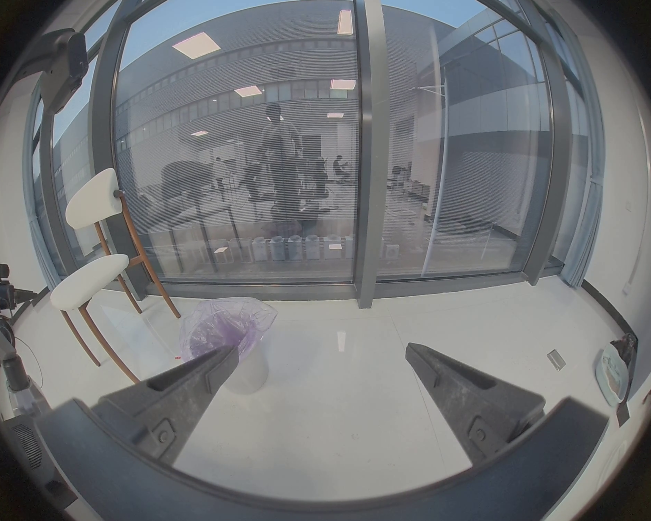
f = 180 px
<question>Measure how far the surface at <326, 151> and the surface at <224, 257> are from each other. A rough figure will do.</question>
<answer>80 cm.</answer>
<question>i need the depth for the surface at <224, 257>
A rough figure will do.</question>
<answer>98 cm.</answer>
<question>Along the viewing direction, how far away is the surface at <219, 214>? A rough figure will do.</question>
<answer>84 cm.</answer>
<question>What depth would a depth sensor at the camera report for the surface at <342, 192>? A rough figure will do.</question>
<answer>80 cm.</answer>
<question>Could you estimate how far the surface at <367, 279> is from the camera? A rough figure will do.</question>
<answer>84 cm.</answer>
<question>Please report the distance between the lens and the surface at <482, 281>. A rough figure will do.</question>
<answer>98 cm.</answer>
